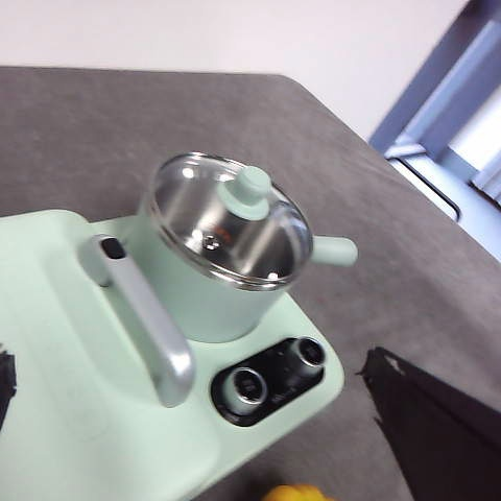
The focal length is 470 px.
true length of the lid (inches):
5.8
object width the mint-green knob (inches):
1.6
